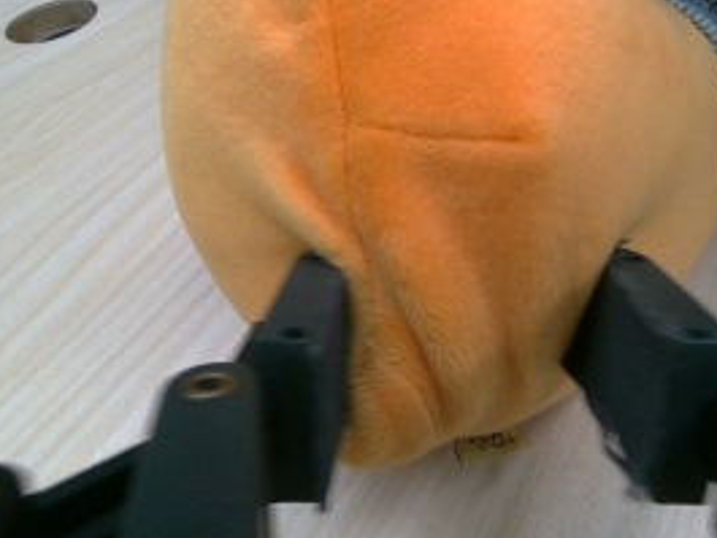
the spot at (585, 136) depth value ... 8.2 cm
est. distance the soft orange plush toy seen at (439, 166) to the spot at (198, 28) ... 3.9 cm
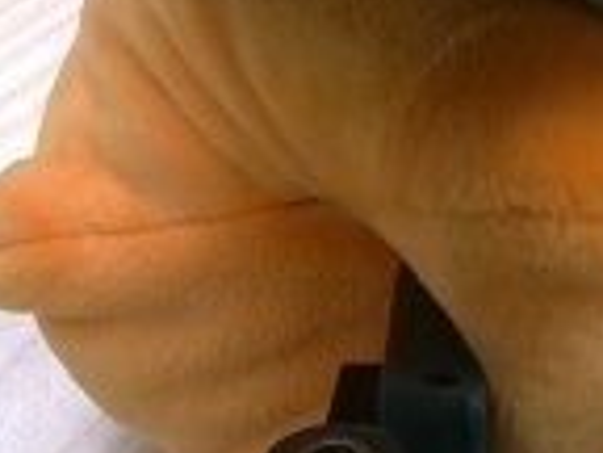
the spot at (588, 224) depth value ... 7.3 cm
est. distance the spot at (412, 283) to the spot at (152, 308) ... 3.2 cm
